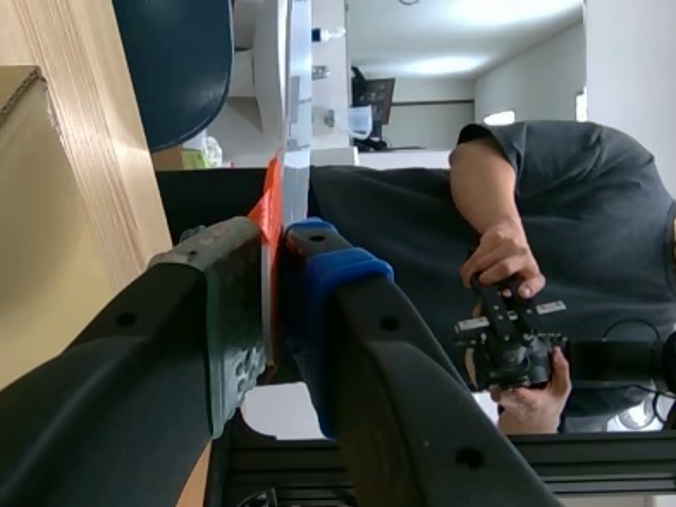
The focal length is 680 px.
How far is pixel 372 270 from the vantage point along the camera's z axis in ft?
0.351

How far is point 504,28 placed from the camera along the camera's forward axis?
2.626 m

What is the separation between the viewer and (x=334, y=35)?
2461 mm

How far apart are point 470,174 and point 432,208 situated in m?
0.101

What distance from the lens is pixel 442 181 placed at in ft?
3.901

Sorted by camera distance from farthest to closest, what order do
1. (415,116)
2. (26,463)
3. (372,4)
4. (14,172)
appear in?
(415,116) → (372,4) → (14,172) → (26,463)

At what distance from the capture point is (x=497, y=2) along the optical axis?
2488 millimetres

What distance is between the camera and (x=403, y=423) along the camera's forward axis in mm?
73

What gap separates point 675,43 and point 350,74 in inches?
47.78

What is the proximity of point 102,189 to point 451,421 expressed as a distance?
43.7cm

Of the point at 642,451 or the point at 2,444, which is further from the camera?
the point at 642,451

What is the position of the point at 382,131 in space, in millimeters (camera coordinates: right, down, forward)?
(186, -510, 2788)

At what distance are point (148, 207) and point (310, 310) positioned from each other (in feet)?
1.623

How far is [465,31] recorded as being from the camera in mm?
2651

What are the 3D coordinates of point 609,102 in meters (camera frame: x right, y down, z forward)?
(1.018, -0.568, 2.483)

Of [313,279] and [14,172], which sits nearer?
[313,279]

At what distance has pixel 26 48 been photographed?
359mm

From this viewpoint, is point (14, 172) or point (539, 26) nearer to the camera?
point (14, 172)

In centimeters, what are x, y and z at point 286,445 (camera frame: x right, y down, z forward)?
(-6.7, 25.1, 88.8)

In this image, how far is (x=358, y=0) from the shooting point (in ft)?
8.163

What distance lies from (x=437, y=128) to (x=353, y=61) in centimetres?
49.9

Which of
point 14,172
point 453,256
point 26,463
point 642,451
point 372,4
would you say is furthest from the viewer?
point 372,4

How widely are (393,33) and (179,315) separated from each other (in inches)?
107.20
